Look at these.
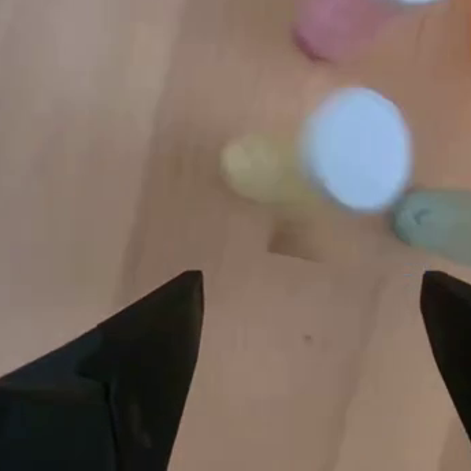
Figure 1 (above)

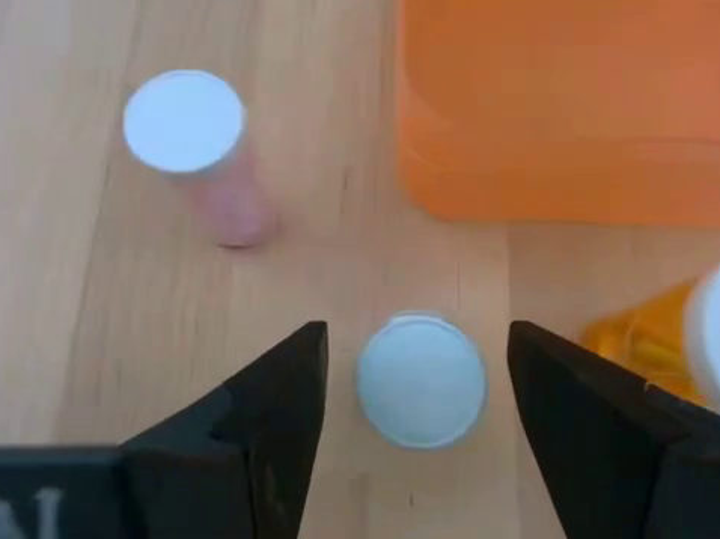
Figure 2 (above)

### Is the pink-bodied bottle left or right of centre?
Left.

